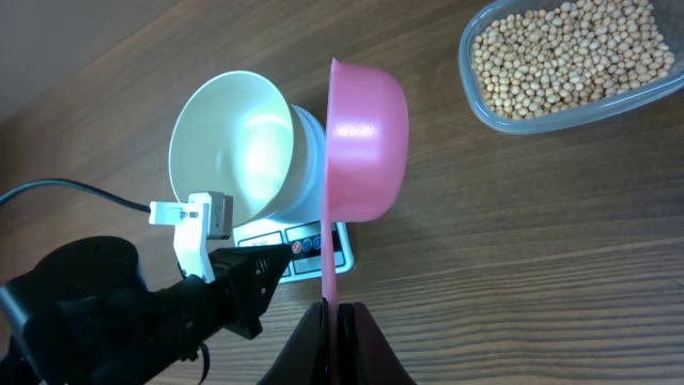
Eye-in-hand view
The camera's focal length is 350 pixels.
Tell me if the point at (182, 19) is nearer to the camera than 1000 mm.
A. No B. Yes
B
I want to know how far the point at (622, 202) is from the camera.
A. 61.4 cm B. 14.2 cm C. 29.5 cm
C
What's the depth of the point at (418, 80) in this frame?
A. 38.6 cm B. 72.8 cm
A
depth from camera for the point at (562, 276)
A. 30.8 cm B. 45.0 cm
A
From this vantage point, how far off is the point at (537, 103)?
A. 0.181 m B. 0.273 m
B
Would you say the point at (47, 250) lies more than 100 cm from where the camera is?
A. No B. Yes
A
